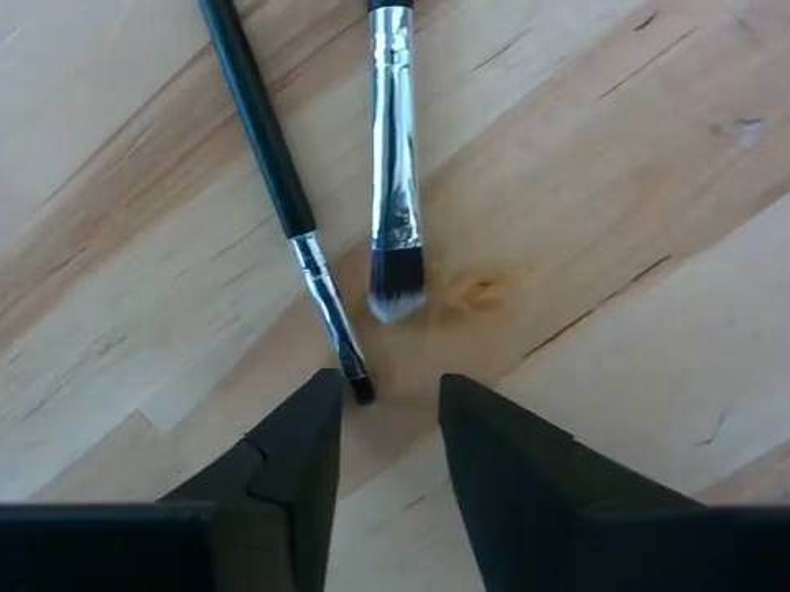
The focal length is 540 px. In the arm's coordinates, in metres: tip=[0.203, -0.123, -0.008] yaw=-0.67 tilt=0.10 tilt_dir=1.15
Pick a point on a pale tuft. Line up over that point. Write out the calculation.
Pale tuft: pixel (397, 305)
Spot straight below the gripper: (393, 393)
Offset right in the image ≈ -0.001 m
Offset up in the image ≈ 0.020 m
Image right, in the arm's axes = (cos(yaw), sin(yaw)) = (cos(-0.67), sin(-0.67)) = (0.784, -0.621)
Image up, in the arm's axes = (-sin(yaw), cos(yaw)) = (0.621, 0.784)
Move = offset right × image right + offset up × image up = -0.001 × (0.784, -0.621) + 0.020 × (0.621, 0.784) = (0.012, 0.016) m
New position = tip + move = (0.203, -0.123) + (0.012, 0.016) = (0.215, -0.107) m
Distance to move = √(0.012² + 0.016²) = 0.02000 m
Lined up before the move (within 0.02 m)? 0.02000 ≥ 0.02, so no
